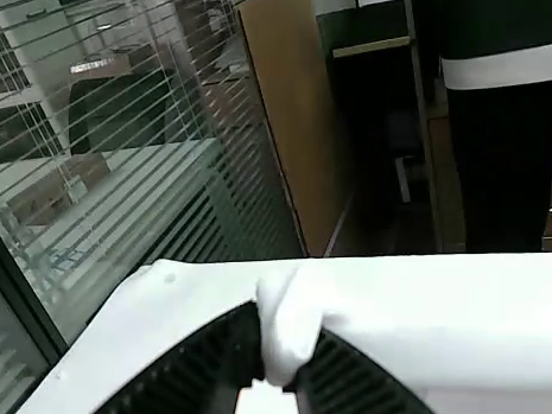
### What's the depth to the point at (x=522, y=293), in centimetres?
Somewhere near 54.7 cm.

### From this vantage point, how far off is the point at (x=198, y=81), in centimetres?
124.4 cm.

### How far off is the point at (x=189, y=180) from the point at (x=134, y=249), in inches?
Straight line: 9.6 in.

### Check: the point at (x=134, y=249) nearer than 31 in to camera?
No.

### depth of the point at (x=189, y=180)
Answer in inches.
The point at (x=189, y=180) sits about 46.2 in away.

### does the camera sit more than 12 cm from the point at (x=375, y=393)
No.

